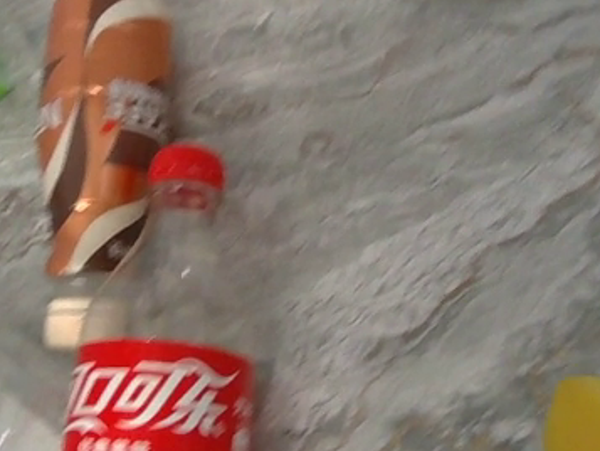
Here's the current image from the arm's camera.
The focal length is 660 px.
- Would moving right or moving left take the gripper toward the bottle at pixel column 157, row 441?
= left
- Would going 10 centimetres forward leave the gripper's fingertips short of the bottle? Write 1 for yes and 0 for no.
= 0
